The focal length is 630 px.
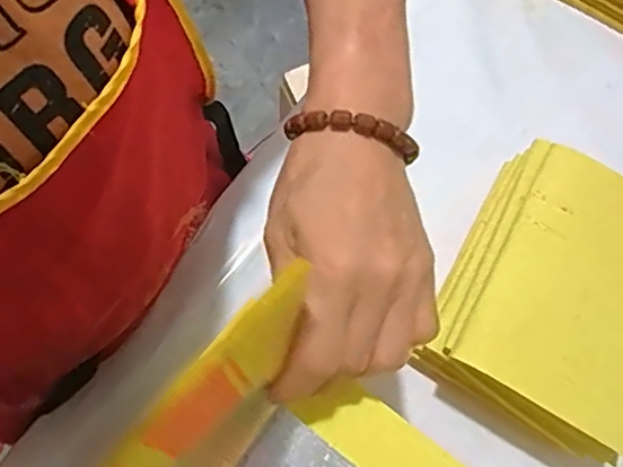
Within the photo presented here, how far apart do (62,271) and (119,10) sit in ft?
0.353

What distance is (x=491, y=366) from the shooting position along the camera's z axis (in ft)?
1.240

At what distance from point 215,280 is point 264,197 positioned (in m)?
0.069

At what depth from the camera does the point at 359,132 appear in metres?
0.266

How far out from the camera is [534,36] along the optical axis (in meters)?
0.530

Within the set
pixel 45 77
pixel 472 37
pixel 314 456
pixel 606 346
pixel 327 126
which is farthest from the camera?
pixel 472 37

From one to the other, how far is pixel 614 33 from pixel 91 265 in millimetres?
470

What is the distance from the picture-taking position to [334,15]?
27.8 cm

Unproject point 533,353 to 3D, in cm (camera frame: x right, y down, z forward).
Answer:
(12.5, 6.8, 38.4)

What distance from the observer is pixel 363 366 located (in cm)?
26.5

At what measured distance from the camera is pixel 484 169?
0.541 m

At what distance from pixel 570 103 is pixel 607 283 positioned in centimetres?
17.9

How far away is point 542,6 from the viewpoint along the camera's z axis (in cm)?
54.1

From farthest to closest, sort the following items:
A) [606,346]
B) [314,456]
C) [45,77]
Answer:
[606,346], [314,456], [45,77]

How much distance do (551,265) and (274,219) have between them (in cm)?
21.4

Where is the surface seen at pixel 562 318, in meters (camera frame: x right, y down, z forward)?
(0.145, 0.049, 0.394)

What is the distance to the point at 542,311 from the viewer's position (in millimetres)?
395

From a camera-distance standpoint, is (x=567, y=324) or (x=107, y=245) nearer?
(x=107, y=245)

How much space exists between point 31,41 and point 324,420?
20.7 centimetres

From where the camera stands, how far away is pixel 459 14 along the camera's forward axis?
52.7cm

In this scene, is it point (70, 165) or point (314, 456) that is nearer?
point (70, 165)

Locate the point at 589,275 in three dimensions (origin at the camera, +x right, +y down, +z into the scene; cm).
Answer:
(16.4, 2.5, 40.3)
